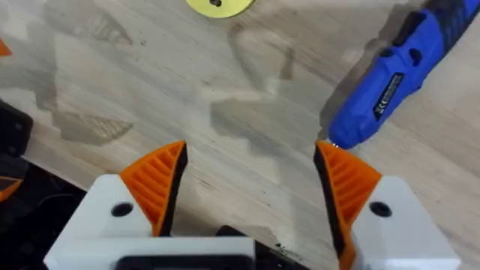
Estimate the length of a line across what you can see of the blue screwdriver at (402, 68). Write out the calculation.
True size ≈ 5.0 cm
Endpoints: (381, 52), (421, 83)
Size in pixels = √((421 - 381)² + (83 - 52)²) = 51 px
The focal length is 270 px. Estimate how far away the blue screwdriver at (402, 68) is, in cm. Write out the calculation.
Depth = focal length · true size / size in pixels = 270 · 5.0 / 51 = 26.5 cm
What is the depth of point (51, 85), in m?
0.350
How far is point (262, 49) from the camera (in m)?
0.310
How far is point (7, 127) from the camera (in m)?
0.367
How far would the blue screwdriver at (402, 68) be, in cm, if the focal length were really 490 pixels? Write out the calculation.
Depth = focal length · true size / size in pixels = 490 · 5.0 / 51 = 48.0 cm
